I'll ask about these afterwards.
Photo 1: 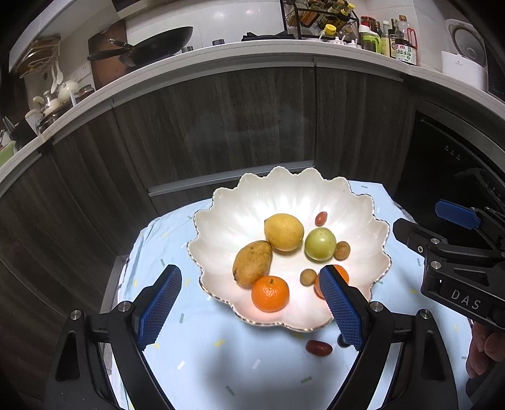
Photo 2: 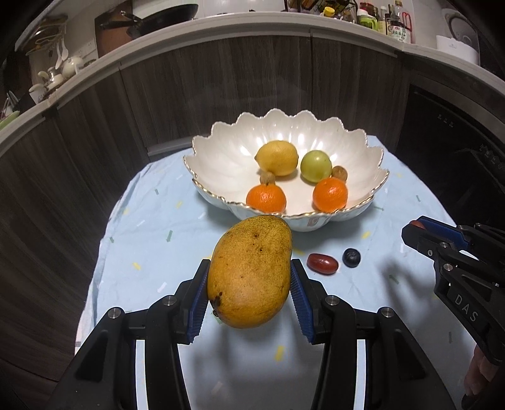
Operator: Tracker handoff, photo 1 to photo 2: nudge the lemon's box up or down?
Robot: Up
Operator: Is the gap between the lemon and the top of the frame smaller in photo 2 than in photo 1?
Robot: Yes
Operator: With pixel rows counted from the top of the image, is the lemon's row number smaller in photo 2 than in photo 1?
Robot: Yes
